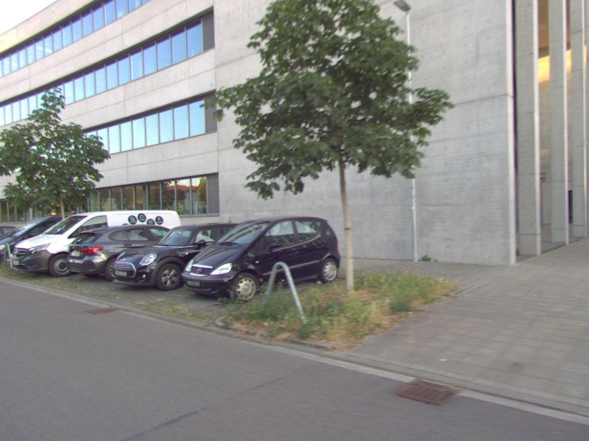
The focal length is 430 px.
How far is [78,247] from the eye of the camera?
11.6 meters

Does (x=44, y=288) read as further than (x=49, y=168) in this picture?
No

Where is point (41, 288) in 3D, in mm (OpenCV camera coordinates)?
(-6726, 1672, 11319)

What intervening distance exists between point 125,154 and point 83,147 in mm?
7742

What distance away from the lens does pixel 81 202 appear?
16.7 m

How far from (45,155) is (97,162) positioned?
1611 mm

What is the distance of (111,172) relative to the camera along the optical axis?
2447 cm

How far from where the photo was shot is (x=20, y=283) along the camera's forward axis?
12365mm

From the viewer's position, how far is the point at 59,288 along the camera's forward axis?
1096cm

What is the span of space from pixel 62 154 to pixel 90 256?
20.2 ft

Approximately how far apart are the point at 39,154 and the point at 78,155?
52.4 inches

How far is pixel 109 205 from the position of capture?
91.9ft

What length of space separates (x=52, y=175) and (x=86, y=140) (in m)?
1.62

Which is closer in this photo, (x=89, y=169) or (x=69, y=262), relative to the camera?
(x=69, y=262)

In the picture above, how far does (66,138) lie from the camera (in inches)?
613

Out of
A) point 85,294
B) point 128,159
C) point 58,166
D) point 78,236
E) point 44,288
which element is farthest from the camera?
point 128,159

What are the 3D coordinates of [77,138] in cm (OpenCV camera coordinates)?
(-893, -311, 1736)

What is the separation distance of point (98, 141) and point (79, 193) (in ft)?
7.43

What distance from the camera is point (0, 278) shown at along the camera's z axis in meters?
13.6

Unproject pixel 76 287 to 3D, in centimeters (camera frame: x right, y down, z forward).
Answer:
(-580, 164, 1120)

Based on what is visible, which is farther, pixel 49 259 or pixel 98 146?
pixel 98 146

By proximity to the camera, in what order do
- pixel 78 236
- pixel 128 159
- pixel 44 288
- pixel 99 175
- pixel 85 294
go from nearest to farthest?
pixel 85 294 → pixel 44 288 → pixel 78 236 → pixel 99 175 → pixel 128 159

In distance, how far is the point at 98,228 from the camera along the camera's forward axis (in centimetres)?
1221
